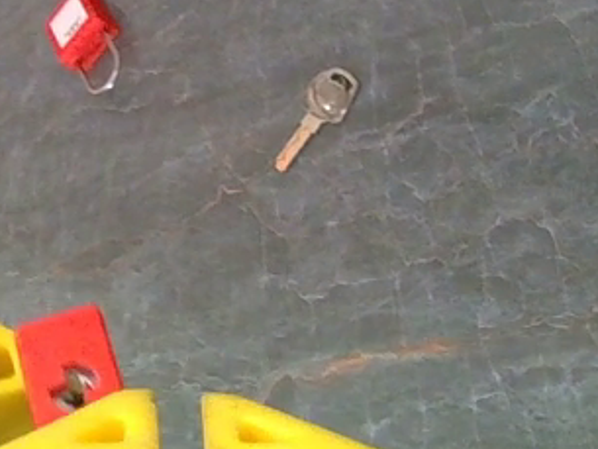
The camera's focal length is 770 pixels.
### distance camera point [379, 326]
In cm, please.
30.1 cm

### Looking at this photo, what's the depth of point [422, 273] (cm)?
29.6 cm

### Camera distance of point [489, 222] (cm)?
28.7 cm

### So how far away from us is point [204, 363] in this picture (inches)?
13.6 in

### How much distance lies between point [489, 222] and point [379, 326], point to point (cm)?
5.6 cm

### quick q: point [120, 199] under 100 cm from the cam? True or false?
True

